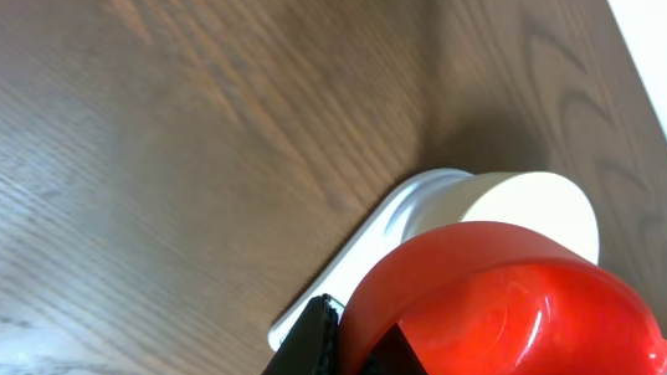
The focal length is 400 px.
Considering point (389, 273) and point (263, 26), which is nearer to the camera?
point (389, 273)

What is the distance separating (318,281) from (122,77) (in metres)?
0.199

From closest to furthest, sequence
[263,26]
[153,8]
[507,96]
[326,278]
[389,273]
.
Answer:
[389,273] < [153,8] < [263,26] < [326,278] < [507,96]

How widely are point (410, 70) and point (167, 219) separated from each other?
21.8cm

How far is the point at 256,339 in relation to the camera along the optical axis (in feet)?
1.070

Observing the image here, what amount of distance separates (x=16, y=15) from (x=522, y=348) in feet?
0.947

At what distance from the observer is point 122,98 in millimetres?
253

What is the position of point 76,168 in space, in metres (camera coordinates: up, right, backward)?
(0.012, -0.158, -0.252)

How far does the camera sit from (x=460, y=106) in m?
0.354

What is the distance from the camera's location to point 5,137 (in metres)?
0.235

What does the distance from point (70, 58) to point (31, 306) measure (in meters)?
0.155

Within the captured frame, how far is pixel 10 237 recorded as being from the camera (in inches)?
9.74

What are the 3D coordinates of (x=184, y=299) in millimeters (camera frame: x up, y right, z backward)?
(-81, -107, -296)

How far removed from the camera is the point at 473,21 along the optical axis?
1.117 ft

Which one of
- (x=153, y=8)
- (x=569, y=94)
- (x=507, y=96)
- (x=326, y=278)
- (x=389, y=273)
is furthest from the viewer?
(x=569, y=94)

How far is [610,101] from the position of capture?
1.418 feet

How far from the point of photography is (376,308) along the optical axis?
73 millimetres

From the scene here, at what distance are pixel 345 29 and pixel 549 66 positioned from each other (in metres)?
0.222

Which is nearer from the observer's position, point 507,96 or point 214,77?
point 214,77

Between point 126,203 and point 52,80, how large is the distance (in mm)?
83

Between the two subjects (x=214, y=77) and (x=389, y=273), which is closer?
(x=389, y=273)

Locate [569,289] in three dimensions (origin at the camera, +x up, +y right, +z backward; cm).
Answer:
(-2.4, 5.5, -9.2)

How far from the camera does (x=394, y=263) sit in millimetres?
81
